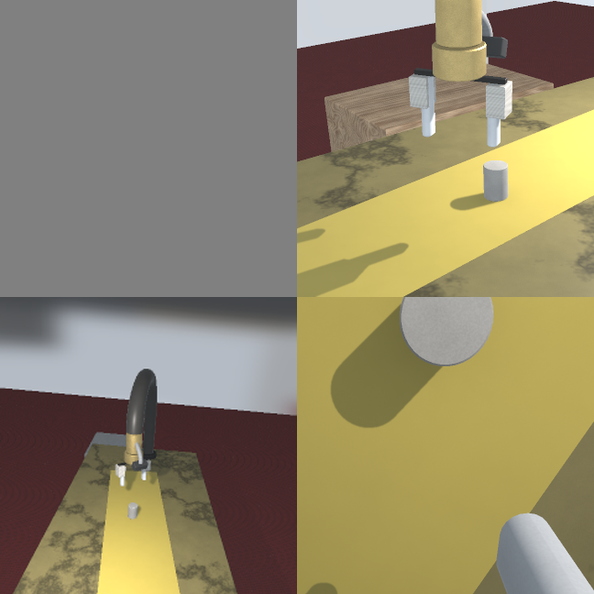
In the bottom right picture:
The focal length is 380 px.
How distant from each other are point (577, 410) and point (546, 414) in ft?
0.048

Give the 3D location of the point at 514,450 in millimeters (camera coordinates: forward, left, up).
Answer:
(201, -34, -3)

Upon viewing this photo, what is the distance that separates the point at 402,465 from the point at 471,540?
0.059 meters

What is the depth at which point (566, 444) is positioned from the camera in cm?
20.2

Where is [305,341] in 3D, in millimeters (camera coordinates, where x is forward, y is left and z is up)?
(177, 65, 48)

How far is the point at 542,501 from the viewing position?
211mm

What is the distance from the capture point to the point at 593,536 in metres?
0.220

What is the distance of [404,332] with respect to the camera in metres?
0.135

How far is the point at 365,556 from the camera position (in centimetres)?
21.4

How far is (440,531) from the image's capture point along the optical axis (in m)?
0.212

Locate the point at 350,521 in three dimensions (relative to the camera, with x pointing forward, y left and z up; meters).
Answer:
(0.206, 0.052, -0.042)

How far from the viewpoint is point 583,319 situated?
184 millimetres

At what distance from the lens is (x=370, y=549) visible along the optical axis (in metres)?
0.213

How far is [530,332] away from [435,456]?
0.240 feet

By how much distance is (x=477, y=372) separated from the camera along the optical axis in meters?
0.187
